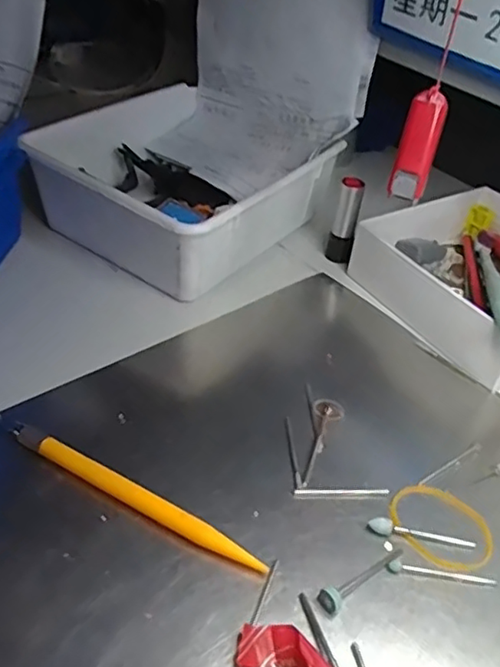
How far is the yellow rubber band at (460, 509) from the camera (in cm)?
27.1
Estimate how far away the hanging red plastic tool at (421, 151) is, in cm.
26.5
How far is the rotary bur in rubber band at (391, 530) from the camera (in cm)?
26.4
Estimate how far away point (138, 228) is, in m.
0.40
